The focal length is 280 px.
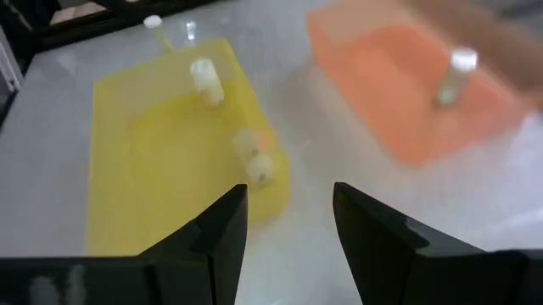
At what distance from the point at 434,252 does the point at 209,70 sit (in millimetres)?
360

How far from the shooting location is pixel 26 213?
0.35 m

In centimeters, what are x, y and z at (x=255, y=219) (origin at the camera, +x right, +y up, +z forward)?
(-1.6, -7.2, 28.9)

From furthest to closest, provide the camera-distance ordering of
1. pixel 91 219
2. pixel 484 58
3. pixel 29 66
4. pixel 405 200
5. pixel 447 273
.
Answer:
pixel 29 66 > pixel 484 58 > pixel 405 200 > pixel 91 219 > pixel 447 273

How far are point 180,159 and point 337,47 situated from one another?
0.955 feet

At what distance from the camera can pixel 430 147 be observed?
30.8 cm

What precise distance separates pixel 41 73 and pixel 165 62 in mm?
357

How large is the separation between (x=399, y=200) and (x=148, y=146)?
0.32 m

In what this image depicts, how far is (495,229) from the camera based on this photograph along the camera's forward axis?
0.25 meters

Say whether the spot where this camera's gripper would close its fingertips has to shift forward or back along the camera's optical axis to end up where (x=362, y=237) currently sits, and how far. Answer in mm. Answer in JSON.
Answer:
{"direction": "back", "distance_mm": 23}

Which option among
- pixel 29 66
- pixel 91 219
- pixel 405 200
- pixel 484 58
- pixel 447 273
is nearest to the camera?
pixel 447 273

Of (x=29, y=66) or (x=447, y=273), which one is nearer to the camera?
(x=447, y=273)

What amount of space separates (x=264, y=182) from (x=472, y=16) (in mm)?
332

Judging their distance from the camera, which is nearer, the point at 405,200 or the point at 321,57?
the point at 405,200

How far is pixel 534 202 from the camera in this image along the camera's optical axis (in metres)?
0.26

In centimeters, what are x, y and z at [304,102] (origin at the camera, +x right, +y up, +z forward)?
(4.6, 6.8, 38.6)

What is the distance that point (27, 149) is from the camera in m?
0.42

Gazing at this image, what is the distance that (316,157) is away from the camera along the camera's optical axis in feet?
1.08

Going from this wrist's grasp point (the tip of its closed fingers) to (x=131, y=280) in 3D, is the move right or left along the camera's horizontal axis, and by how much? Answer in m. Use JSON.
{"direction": "left", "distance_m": 0.029}

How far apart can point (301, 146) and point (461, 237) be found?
186 mm

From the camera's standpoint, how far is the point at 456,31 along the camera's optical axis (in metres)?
0.37

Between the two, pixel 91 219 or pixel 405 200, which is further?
pixel 405 200

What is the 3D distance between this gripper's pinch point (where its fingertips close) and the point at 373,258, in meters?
0.04

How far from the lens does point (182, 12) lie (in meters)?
0.59

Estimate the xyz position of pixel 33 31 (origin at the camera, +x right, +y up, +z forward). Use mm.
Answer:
(-500, 250, 574)

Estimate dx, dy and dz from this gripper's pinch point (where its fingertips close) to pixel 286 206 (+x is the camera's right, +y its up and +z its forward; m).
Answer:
(0.006, -0.041, 0.185)

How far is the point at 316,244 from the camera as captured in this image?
0.27 m
